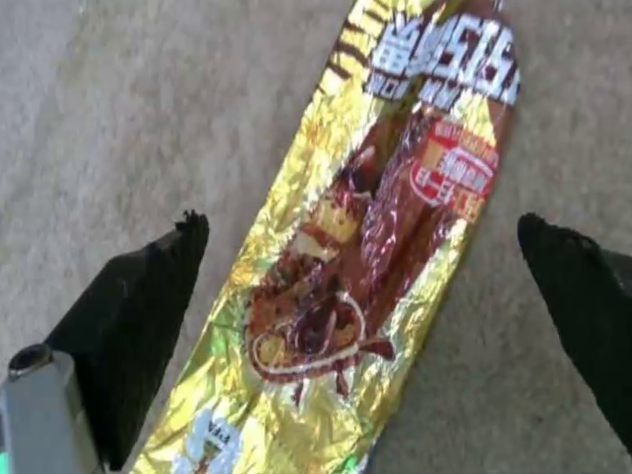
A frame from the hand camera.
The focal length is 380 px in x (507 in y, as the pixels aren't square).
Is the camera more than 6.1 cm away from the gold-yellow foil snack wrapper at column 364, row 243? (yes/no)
Yes
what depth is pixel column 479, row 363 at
Approx. 12.6 cm
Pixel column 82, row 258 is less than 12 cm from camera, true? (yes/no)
No
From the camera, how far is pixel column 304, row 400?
Approx. 13.4 cm
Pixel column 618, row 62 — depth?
Approx. 11.8 cm
